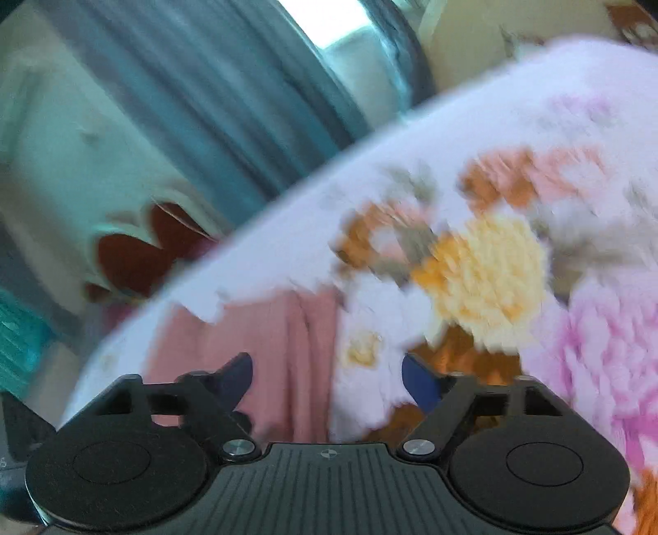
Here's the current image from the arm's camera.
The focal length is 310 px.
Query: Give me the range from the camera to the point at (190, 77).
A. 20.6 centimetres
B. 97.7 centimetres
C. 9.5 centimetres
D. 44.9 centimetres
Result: B. 97.7 centimetres
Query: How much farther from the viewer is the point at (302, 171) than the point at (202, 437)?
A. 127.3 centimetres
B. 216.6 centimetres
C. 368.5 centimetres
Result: A. 127.3 centimetres
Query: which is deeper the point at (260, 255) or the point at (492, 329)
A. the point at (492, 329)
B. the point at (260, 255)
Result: B. the point at (260, 255)
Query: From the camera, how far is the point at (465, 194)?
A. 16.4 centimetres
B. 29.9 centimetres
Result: B. 29.9 centimetres
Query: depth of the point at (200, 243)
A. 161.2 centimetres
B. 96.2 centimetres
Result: A. 161.2 centimetres
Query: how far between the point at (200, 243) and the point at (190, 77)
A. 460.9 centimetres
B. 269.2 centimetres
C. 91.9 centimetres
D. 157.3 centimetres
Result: C. 91.9 centimetres
